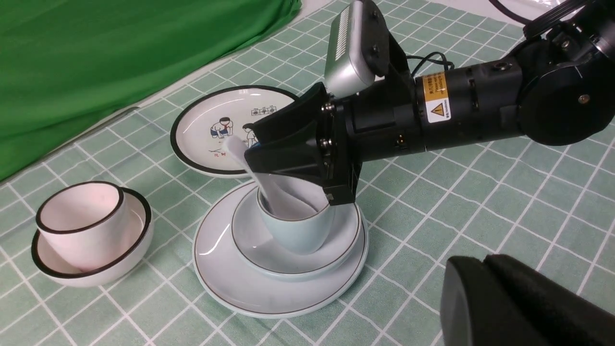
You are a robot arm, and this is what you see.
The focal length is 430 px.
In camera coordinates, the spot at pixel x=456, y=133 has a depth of 0.311 meters.
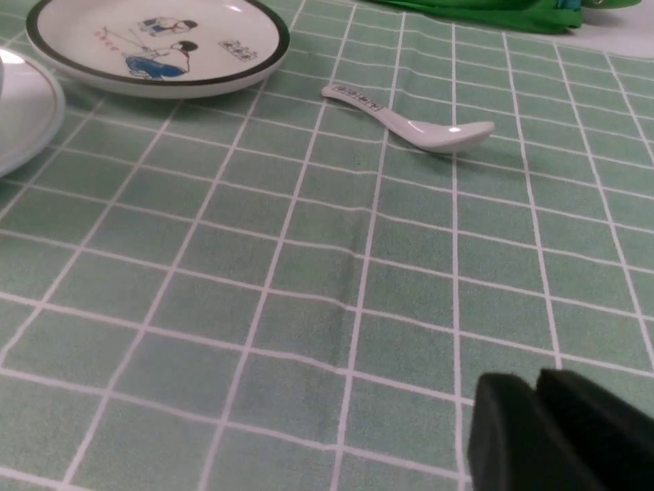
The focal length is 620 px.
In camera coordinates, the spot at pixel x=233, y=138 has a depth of 0.405 meters.
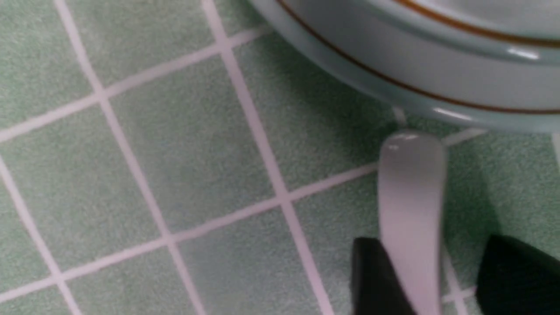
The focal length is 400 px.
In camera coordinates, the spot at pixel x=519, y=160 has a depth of 0.114 meters.
